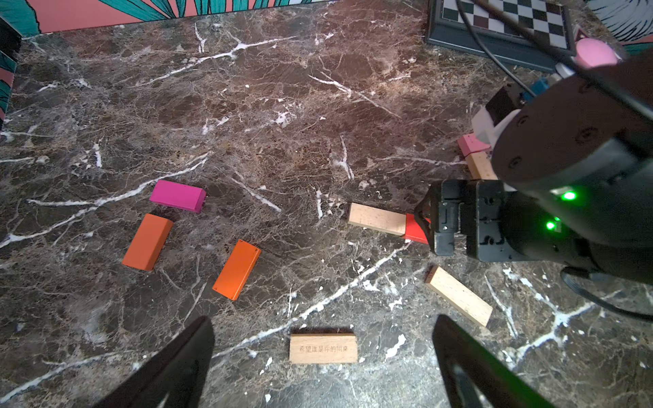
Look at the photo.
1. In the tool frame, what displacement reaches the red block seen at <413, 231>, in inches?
Right: 4.8 in / down: 3.3 in / forward: 7.3 in.
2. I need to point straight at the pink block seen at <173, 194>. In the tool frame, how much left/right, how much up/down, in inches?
Left: 7.5 in / down: 1.7 in.
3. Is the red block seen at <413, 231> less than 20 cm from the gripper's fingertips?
No.
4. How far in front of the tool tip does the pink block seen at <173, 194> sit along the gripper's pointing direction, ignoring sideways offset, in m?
Around 0.205 m.
